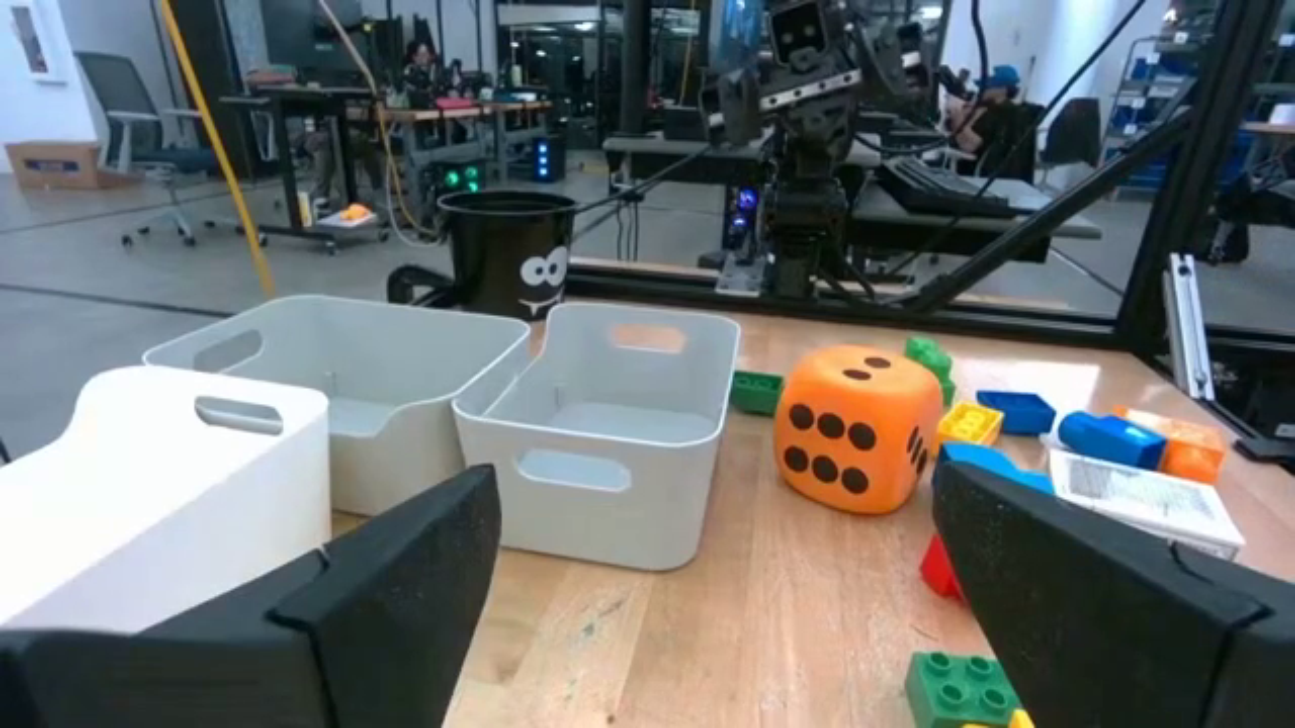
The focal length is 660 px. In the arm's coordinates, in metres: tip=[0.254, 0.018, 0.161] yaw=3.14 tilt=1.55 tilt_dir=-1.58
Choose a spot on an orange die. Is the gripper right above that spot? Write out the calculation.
Orange die: at (860, 427)
Going straight down, the gripper lands: below the picture
Gap right in the picture ≈ 0.115 m
Gap up in the picture ≈ 0.244 m
Picture right, in the arm's axes = (cos(yaw), sin(yaw)) = (cos(3.14), sin(3.14)) = (-1.000, 0.002)
Picture up, in the arm's axes = (-sin(yaw), cos(yaw)) = (-0.002, -1.000)
Move = gap right · picture right + gap up · picture up = 0.115 · (-1.000, 0.002) + 0.244 · (-0.002, -1.000) = (-0.115, -0.244) m
Target = tip + move = (0.254, 0.018) + (-0.115, -0.244) = (0.139, -0.226) m
Distance to move = √((-0.115)² + (-0.244)²) = 0.270 m
Lined up (within 0.02 m)? 0.270 ≥ 0.02, so no
